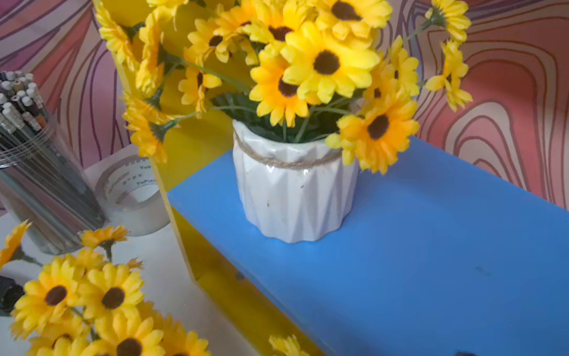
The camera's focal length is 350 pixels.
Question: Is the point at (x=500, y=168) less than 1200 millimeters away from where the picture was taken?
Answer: Yep.

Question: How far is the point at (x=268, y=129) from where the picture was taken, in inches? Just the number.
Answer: 9

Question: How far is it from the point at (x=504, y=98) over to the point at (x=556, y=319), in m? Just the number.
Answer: 0.31

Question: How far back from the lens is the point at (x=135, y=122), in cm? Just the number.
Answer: 20

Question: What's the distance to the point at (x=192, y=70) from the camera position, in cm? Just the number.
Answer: 22

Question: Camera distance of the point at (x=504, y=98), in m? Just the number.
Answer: 0.45

